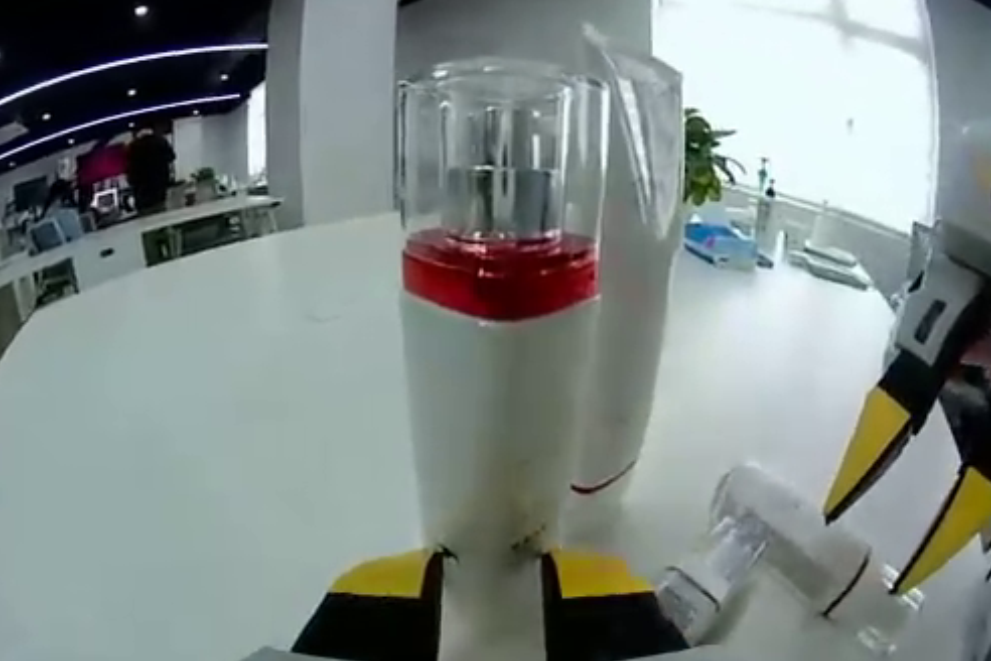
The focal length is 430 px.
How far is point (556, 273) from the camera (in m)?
0.080
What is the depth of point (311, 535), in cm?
16.8
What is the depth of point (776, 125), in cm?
151.6
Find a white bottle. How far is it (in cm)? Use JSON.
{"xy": [498, 138], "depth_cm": 7.0}
